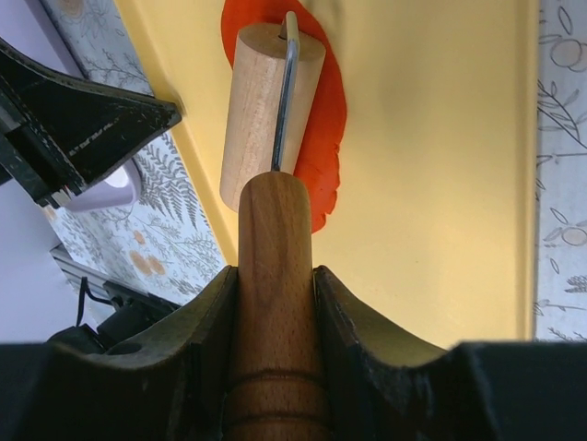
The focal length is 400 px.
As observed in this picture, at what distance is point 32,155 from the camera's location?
0.211 meters

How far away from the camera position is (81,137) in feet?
0.754

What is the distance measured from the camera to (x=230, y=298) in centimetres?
11.2

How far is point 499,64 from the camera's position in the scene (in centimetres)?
15.4

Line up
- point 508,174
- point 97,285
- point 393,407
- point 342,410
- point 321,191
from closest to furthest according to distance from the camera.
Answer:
point 393,407
point 342,410
point 508,174
point 321,191
point 97,285

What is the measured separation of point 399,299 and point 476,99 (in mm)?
134

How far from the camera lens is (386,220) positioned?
0.226 meters

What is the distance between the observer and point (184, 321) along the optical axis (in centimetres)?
9.0

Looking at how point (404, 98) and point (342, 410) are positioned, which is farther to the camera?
point (404, 98)

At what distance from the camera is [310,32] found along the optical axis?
0.190 m

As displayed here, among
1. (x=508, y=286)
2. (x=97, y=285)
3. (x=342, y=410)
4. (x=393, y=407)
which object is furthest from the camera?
(x=97, y=285)

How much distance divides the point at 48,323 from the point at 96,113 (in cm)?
68.3

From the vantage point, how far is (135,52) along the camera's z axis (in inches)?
10.20

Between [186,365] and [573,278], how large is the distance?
0.189 m

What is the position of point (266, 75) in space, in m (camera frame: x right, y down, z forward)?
(-0.012, -0.062, 0.169)

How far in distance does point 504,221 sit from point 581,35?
0.080 meters

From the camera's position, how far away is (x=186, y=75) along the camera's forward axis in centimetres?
25.7

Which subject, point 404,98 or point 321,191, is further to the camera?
point 321,191

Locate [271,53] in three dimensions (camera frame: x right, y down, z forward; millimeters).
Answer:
(-9, -70, 168)

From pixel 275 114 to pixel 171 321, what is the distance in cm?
11.7

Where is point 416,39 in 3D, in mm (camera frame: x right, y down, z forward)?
(51, -74, 166)

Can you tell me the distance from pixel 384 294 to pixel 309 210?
0.431 feet
